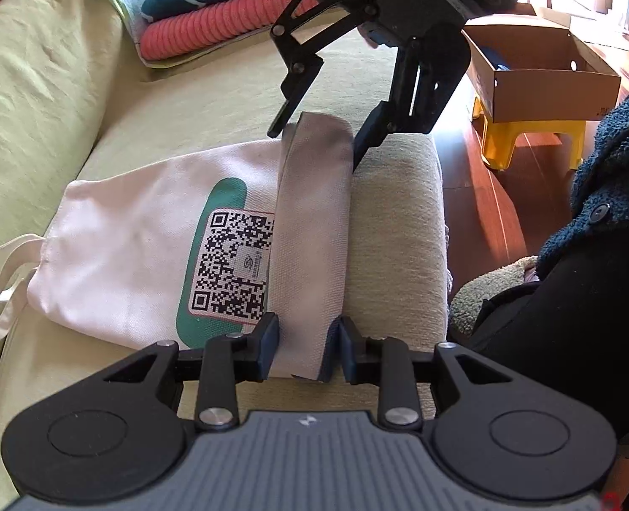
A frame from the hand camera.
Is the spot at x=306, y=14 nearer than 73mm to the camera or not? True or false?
False.
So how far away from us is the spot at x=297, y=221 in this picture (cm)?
About 17.6cm.
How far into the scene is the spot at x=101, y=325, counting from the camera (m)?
About 0.197m.
